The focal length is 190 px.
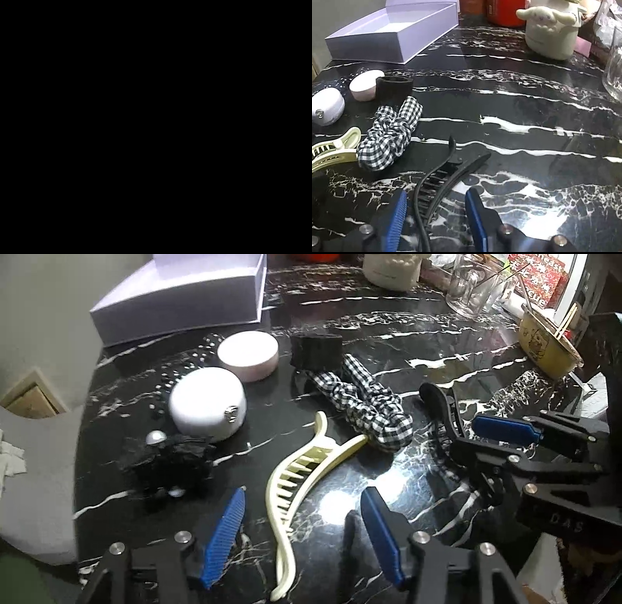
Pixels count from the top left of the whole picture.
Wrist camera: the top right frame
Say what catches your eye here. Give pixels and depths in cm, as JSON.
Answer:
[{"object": "cream clip", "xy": [324, 154], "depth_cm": 13.3}, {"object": "cream kettle", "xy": [552, 13], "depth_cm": 22.4}]

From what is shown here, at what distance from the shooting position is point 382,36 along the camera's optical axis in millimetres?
251

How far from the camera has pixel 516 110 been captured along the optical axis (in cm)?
20.7

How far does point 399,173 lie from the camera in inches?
5.94

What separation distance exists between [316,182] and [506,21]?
1.562 feet

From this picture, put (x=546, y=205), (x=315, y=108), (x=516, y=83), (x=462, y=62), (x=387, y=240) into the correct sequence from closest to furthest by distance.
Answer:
(x=387, y=240) < (x=546, y=205) < (x=315, y=108) < (x=516, y=83) < (x=462, y=62)

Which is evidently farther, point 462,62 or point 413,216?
point 462,62

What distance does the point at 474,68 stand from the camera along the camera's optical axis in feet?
0.883

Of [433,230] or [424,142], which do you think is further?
[424,142]

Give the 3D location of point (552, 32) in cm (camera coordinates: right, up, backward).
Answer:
(13.8, 14.5, -24.4)

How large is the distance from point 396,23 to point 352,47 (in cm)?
22.0

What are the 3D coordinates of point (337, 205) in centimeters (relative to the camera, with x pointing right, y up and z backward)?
(-11.2, -6.9, -12.4)

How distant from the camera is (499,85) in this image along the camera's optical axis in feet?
0.785

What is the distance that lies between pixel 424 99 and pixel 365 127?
0.254 feet

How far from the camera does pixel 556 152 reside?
170 millimetres

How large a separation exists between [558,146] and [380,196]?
0.175 m

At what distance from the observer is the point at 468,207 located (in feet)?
0.355

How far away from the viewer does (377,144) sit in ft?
0.449
